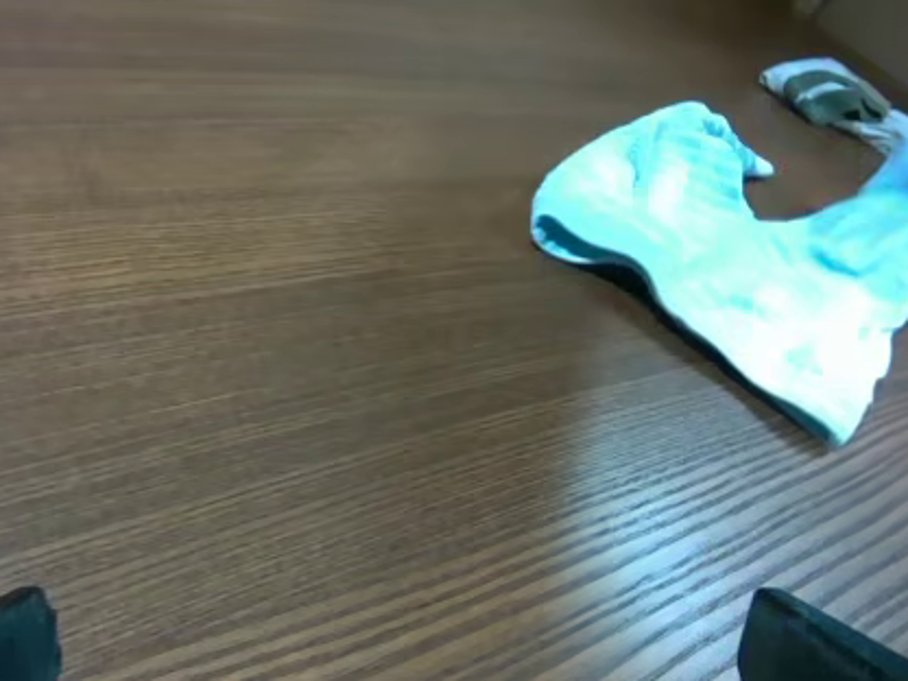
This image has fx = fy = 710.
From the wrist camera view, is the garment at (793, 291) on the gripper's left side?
No.
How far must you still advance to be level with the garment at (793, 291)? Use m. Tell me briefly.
0.300m in the pointing direction.
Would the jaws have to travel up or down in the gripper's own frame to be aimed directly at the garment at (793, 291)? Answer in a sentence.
It's down.
